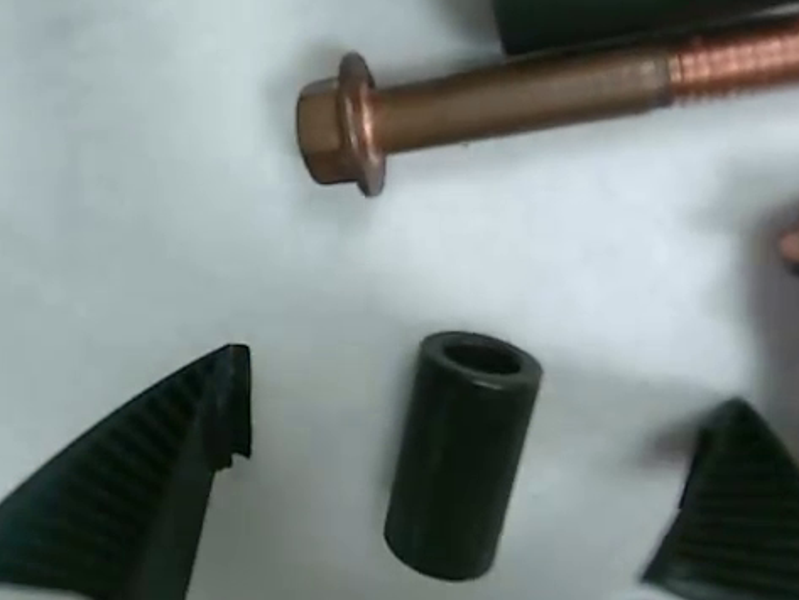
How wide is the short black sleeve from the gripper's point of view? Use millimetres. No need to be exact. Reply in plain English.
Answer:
I'd say 18 millimetres.
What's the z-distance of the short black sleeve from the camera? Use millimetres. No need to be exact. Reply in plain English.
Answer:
It's roughly 111 millimetres from the lens.
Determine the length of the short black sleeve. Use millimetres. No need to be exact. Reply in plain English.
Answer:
Somewhere around 38 millimetres.
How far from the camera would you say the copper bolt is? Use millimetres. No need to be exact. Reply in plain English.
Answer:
Around 98 millimetres.
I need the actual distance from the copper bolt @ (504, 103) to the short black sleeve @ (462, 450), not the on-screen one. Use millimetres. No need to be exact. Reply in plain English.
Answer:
Just about 50 millimetres.
